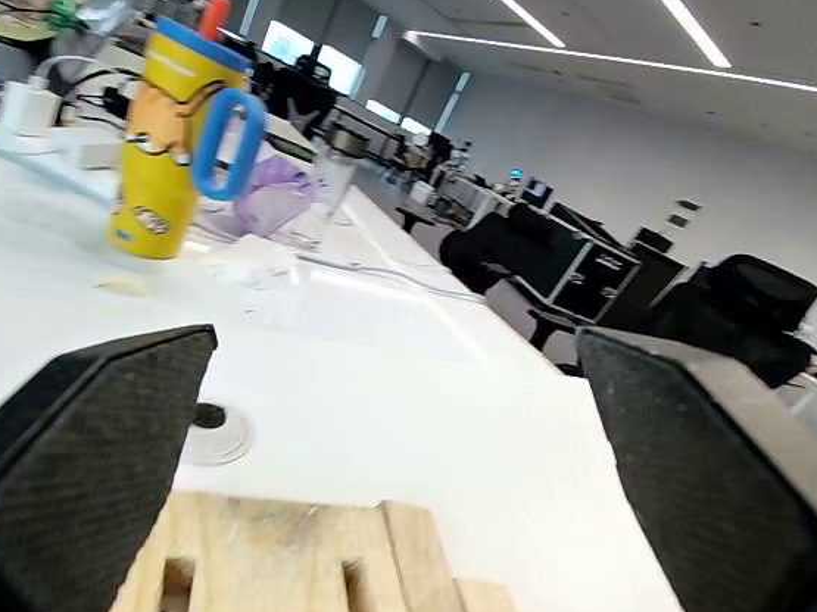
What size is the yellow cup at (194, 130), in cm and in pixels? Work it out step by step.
Actual size ≈ 20.5 cm
Edge pixels: (162, 258), (217, 44)
Size in the image = √((217 − 162)² + (258 − 44)²) = 221 px
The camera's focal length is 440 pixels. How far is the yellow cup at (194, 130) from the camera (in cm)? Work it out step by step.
Distance = focal length × actual size / size in the image = 440 × 20.5 / 221 = 40.8 cm
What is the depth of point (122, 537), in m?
0.066
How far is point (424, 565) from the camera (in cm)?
24.5
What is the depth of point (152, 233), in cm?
43.3
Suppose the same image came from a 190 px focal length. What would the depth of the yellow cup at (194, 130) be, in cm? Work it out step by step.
Distance = focal length × actual size / size in the image = 190 × 20.5 / 221 = 17.6 cm
